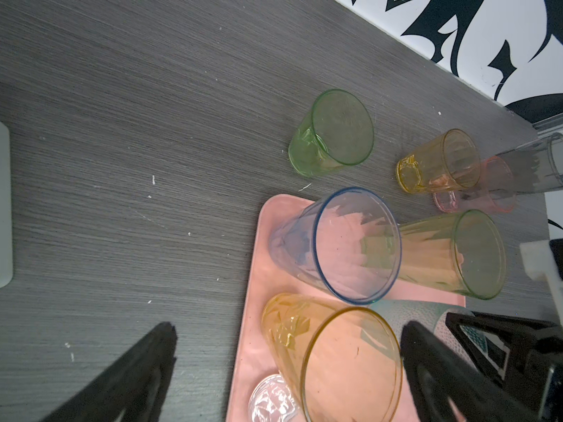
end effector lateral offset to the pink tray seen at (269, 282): Left 0.018 metres.
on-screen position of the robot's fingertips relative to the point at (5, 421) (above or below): Above.
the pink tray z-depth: 0.290 metres.
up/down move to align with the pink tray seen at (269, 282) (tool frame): Down 0.125 metres.
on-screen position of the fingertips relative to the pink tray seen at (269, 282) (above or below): Below.
